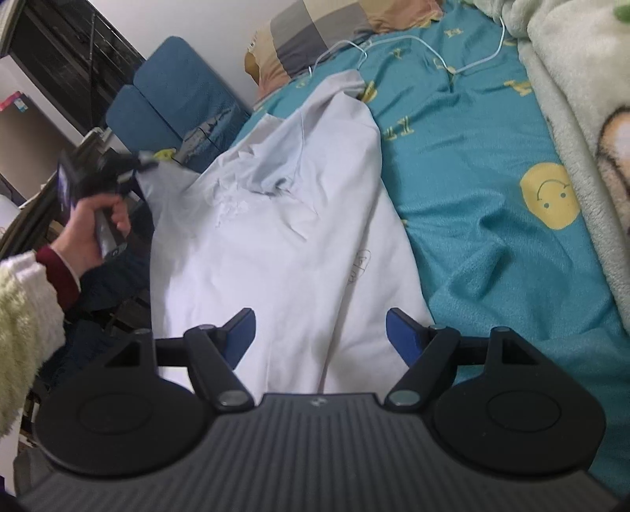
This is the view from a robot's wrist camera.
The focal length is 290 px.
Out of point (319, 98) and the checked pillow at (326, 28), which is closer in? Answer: point (319, 98)
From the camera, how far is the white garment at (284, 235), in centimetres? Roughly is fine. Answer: 34
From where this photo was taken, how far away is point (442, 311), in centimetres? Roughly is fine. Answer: 17
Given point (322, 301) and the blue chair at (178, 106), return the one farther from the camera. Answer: blue chair at (178, 106)
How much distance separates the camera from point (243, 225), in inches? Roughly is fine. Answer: 16
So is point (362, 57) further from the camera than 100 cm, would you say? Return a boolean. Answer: False
